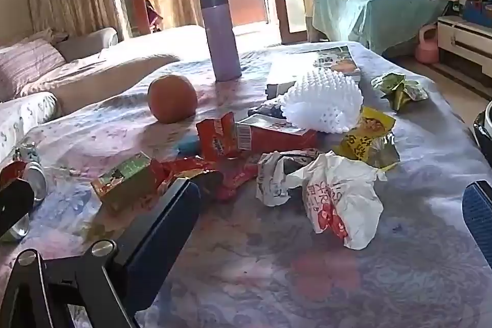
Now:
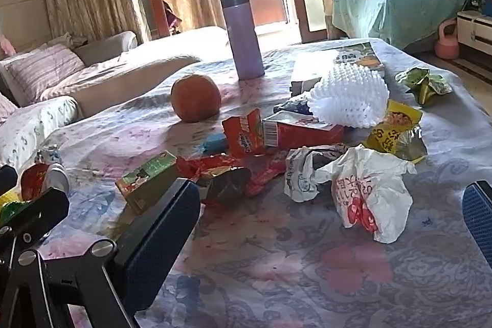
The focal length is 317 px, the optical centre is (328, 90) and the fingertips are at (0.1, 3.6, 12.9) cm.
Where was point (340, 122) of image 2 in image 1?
[313, 127]
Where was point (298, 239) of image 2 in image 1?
[268, 244]
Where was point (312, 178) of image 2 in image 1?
[283, 183]
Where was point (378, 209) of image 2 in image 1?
[347, 216]
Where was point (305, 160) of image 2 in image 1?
[276, 165]
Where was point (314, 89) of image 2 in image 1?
[288, 94]
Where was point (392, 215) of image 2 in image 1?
[362, 222]
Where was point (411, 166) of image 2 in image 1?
[381, 173]
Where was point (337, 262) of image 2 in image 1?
[307, 268]
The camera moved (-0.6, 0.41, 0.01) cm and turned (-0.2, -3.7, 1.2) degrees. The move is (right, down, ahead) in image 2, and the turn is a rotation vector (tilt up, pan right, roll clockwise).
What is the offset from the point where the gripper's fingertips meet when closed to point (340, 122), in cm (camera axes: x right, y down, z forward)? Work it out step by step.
Match in image 1: (313, 127)
Lens distortion: small
Without the rotation = (313, 127) rotated by (0.2, 3.7, -1.2) degrees = (334, 126)
Disparity in x = 334 - 340 = -6 px, too small to triangulate
Estimated depth ≈ 32.0 cm
Right of the camera = (x - centre x) * depth / focal length = (340 - 328) * 32.0 / 317 = 1.2 cm
Down from the camera = (y - centre y) * depth / focal length = (122 - 90) * 32.0 / 317 = 3.2 cm
From the fingertips = (right, down, depth) - fingertips = (1.2, 3.2, 32.0) - (0.1, 3.6, 12.9) = (1.1, -0.4, 19.1) cm
Between the fingers? no
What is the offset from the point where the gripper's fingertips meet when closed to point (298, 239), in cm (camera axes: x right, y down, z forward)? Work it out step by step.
Match in image 1: (268, 244)
Lens distortion: too large to triangulate
Estimated depth ≈ 22.8 cm
Right of the camera ≈ -2.3 cm
Down from the camera ≈ 11.7 cm
From the fingertips = (right, down, depth) - fingertips = (-2.3, 11.7, 22.8) - (0.1, 3.6, 12.9) = (-2.4, 8.1, 9.9) cm
Between the fingers? no
